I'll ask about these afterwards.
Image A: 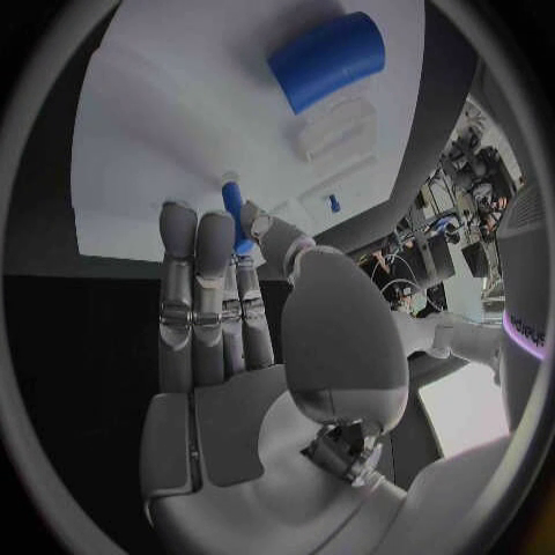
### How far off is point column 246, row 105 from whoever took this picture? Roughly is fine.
Roughly 8 cm.

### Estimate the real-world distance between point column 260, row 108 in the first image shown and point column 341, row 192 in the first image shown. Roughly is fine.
Just about 16 cm.

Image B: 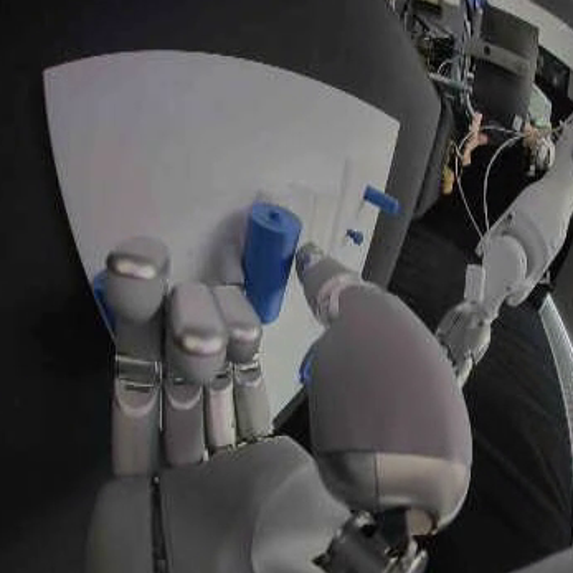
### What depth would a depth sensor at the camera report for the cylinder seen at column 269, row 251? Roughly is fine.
Approximately 13 cm.

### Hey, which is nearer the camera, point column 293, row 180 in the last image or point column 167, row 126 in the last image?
Point column 167, row 126 in the last image.

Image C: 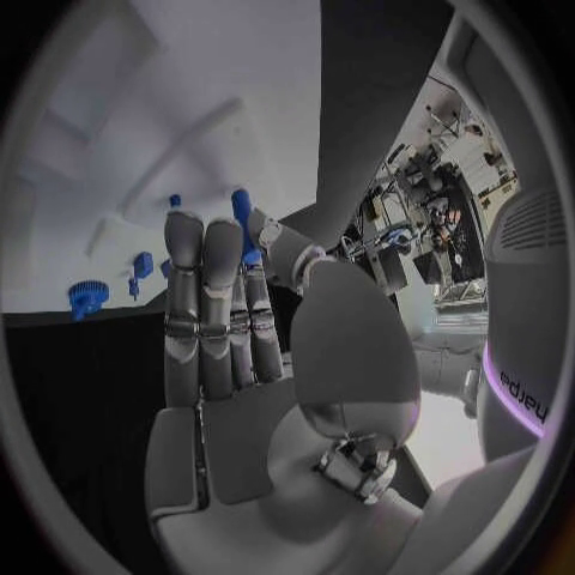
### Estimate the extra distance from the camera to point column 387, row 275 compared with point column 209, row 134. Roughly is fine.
100 cm more distance.

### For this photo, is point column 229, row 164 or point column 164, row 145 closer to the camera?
Point column 164, row 145 is nearer.

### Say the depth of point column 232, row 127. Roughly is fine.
8 cm, roughly.

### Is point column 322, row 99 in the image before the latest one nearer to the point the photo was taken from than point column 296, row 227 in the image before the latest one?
Nope

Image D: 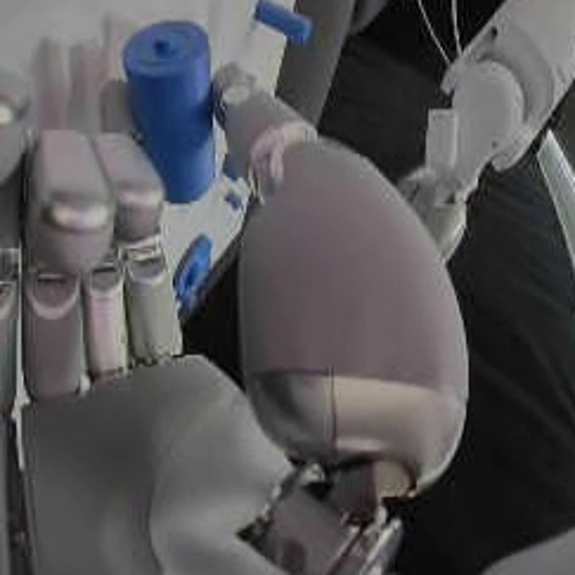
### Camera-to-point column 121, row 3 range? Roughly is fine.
I'd estimate 10 cm.

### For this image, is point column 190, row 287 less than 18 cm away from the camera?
Nope

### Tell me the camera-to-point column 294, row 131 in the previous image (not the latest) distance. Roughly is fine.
10 cm from the camera.

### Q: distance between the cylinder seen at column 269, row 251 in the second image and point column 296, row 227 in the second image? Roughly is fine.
Roughly 2 cm in a straight line.

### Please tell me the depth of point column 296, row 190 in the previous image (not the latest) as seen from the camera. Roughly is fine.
Close to 17 cm.

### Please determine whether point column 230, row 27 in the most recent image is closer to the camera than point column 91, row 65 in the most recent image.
Nope

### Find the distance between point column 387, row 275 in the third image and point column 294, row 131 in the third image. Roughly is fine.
They're about 126 cm apart.

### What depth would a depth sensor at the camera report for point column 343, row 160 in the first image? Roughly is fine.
About 14 cm from the camera.

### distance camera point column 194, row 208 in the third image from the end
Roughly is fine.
It's 11 cm away.

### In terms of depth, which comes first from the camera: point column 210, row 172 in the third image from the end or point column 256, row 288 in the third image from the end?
point column 210, row 172 in the third image from the end

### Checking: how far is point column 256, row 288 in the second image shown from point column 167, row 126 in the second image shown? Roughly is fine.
Roughly 9 cm in a straight line.

